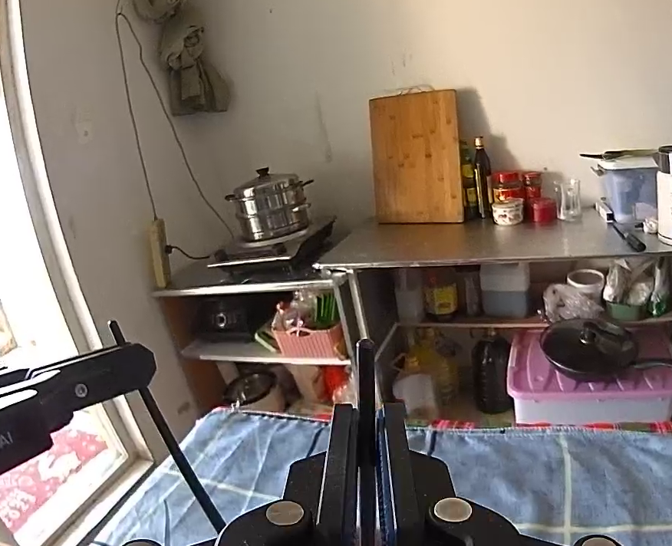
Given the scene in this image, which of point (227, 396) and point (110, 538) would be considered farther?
point (227, 396)

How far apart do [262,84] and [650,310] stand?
1587mm

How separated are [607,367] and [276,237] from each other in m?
1.063

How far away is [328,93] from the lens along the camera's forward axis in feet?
5.313

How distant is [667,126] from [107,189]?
6.000 feet

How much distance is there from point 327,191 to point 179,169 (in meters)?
0.567

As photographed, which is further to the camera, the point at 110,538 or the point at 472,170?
the point at 472,170

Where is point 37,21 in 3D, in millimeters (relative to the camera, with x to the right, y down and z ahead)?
(-944, -799, 1108)

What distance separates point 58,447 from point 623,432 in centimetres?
228.3

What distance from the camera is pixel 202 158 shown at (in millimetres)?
1818

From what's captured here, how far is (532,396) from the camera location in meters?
1.204

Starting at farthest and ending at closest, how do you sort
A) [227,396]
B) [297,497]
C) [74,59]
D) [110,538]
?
1. [227,396]
2. [74,59]
3. [110,538]
4. [297,497]

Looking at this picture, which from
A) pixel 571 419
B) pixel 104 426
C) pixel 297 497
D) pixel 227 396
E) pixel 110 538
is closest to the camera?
pixel 297 497

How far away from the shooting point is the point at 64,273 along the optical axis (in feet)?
4.373

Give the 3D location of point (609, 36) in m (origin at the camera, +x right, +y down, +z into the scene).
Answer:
(0.847, -0.768, 1.175)

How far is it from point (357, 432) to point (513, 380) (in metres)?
1.299

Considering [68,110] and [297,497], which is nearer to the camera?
[297,497]

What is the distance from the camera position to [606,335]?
1168mm

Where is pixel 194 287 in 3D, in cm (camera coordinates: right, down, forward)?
(-47.0, 4.4, 152.1)

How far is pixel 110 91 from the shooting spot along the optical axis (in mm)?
1396

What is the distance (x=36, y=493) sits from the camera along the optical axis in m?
1.522

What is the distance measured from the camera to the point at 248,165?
1829mm

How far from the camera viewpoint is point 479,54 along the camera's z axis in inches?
54.03
